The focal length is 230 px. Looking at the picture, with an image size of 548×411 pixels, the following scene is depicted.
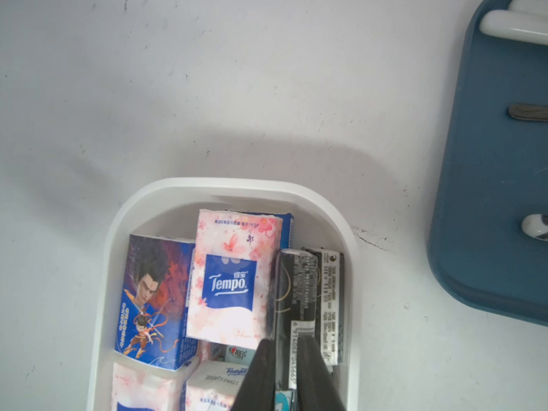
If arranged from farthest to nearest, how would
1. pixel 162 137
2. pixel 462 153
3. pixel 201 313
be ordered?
pixel 162 137 > pixel 462 153 > pixel 201 313

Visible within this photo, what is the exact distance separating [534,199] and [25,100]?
48.0 cm

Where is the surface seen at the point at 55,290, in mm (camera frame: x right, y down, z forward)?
(-224, 82, 222)

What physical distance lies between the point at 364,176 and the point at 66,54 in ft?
1.080

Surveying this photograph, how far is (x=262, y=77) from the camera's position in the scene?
209 millimetres

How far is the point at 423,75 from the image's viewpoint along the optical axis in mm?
190

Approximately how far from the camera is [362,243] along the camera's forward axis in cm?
18.3

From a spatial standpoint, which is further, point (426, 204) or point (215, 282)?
point (426, 204)

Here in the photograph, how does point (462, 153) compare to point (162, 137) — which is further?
point (162, 137)

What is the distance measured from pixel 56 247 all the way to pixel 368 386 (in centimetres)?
31.3

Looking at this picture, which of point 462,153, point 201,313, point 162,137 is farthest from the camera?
point 162,137

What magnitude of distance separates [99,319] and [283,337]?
0.125 m

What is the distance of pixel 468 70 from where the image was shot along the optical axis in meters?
0.180

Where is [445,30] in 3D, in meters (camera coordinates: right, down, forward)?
(0.134, -0.128, 0.191)

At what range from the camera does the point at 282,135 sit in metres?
0.201

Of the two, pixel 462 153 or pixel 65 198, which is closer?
pixel 462 153

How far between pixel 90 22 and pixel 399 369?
16.50 inches

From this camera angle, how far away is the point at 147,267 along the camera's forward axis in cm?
15.3

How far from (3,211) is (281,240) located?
0.314 m

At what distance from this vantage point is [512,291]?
165 mm

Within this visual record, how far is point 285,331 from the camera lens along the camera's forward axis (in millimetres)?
126

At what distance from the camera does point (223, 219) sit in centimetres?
14.7

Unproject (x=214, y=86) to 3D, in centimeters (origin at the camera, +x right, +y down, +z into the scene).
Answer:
(-5.5, -10.3, 21.5)
